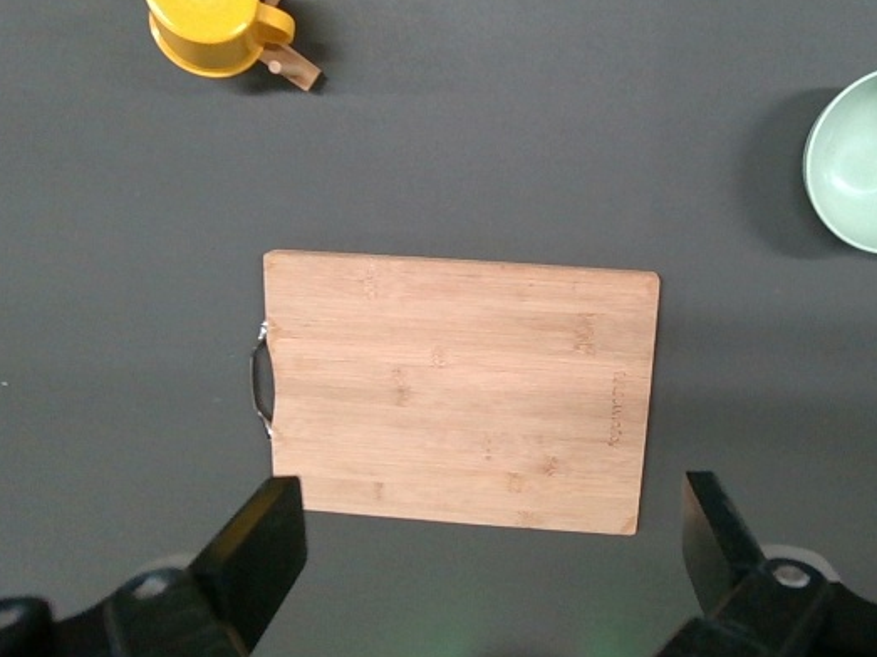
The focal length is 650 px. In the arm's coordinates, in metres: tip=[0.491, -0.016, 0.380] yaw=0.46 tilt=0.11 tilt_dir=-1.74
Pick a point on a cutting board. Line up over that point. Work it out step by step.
Cutting board: pixel (451, 389)
Going straight down, the gripper lands at: (554, 263)
Gap right in the picture ~ -0.089 m
Gap up in the picture ~ -0.109 m
Picture right, in the arm's axes = (cos(yaw), sin(yaw)) = (cos(0.46), sin(0.46)) = (0.896, 0.444)
Picture up, in the arm's axes = (-sin(yaw), cos(yaw)) = (-0.444, 0.896)
Move = gap right * picture right + gap up * picture up = -0.089 * (0.896, 0.444) + (-0.109) * (-0.444, 0.896) = (-0.031, -0.137) m
Goal = tip + move = (0.491, -0.016) + (-0.031, -0.137) = (0.460, -0.153) m
Length of the move = sqrt((-0.031)**2 + (-0.137)**2) = 0.140 m
Lined up to begin with (within 0.02 m)? 0.140 >= 0.02, so no
